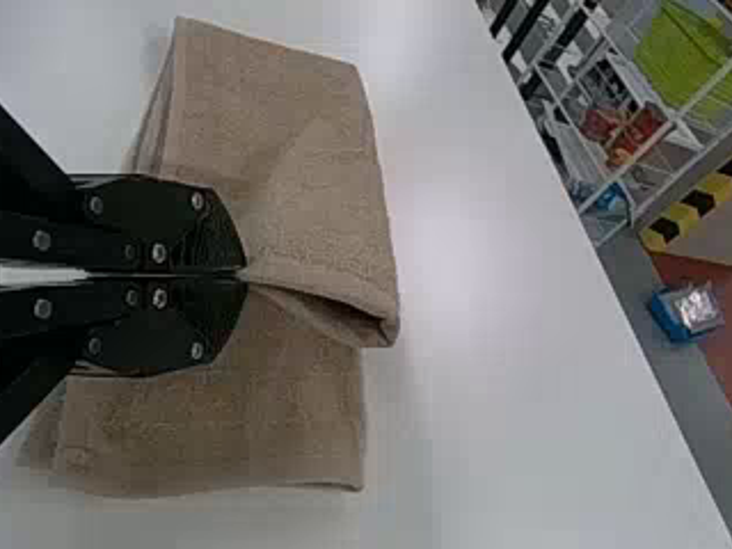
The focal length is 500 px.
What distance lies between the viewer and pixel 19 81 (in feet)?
1.220

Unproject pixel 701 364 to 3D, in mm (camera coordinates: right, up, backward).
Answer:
(1348, -365, -1870)

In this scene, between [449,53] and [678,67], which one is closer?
[449,53]

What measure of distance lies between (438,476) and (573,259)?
29.8 cm

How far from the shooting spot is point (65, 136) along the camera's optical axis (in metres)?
0.359

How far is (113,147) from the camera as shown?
0.369 metres

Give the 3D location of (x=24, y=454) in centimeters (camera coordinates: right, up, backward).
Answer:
(-15.9, -8.4, -24.7)

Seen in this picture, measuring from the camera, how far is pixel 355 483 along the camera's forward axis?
274mm

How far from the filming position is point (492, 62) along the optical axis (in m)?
0.713

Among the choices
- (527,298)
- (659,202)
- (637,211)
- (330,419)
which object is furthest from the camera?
(659,202)

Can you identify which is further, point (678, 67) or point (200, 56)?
point (678, 67)

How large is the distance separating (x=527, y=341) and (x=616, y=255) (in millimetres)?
1931

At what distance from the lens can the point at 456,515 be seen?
30.1cm

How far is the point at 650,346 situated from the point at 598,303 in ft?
5.258

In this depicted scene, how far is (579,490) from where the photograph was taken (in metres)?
0.345

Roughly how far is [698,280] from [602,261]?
682 millimetres

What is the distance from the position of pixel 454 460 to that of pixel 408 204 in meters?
0.230

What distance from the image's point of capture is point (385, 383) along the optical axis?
13.29 inches

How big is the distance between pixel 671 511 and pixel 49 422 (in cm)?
42.0

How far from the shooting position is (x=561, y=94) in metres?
2.095

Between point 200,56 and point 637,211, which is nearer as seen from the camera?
point 200,56

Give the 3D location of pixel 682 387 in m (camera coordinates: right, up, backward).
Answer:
(1.184, -0.425, -1.745)

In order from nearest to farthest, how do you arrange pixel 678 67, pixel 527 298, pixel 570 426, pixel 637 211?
pixel 570 426, pixel 527 298, pixel 678 67, pixel 637 211
